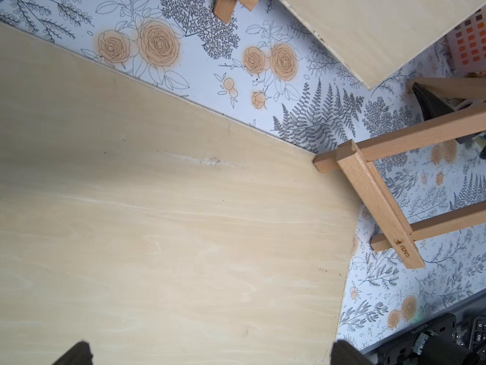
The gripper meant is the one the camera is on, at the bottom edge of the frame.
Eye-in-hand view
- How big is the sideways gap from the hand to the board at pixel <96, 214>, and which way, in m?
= left 0.098
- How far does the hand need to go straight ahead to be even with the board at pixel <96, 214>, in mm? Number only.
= 130
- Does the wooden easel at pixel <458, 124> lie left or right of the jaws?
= right
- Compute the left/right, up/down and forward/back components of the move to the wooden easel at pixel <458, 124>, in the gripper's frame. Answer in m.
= right 0.237; up 0.052; forward 0.180
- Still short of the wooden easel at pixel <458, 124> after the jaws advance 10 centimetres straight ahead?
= Yes.
